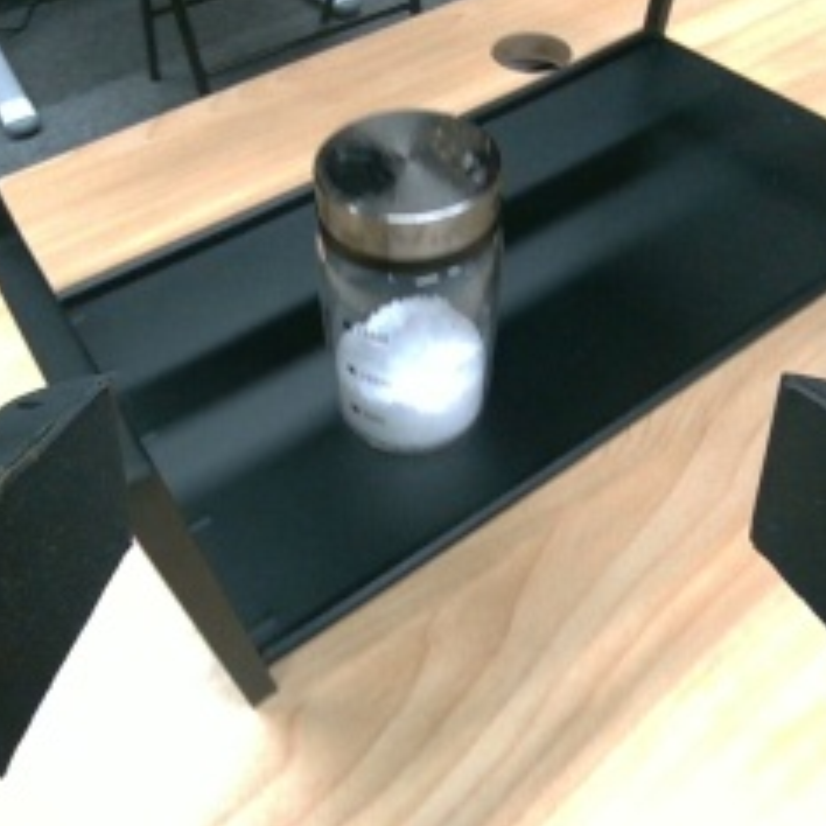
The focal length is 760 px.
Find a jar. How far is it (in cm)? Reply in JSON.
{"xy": [411, 162], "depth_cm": 22.7}
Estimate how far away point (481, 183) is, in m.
0.223
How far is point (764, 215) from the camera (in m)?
0.354
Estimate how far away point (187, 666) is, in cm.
23.7
